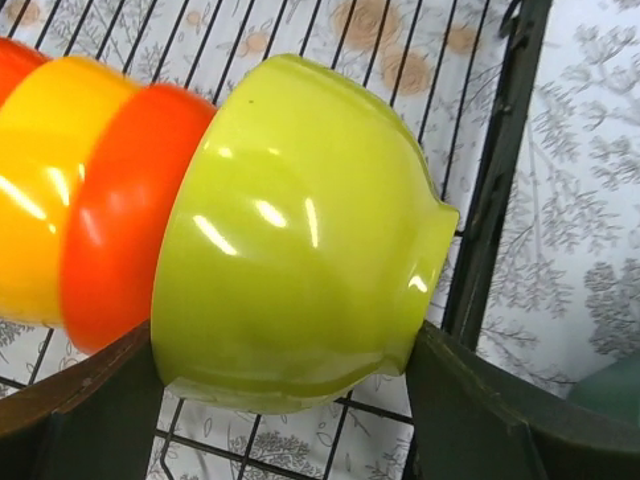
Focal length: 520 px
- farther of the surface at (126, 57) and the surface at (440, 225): The surface at (126, 57)
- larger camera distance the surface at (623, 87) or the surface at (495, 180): The surface at (623, 87)
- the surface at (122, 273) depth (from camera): 157 millimetres
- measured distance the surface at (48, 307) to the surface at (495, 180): 175 millimetres
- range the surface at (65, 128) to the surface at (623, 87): 287 millimetres
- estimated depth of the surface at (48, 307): 175 millimetres
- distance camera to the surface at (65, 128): 166 millimetres
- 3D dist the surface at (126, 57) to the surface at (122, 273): 194 millimetres
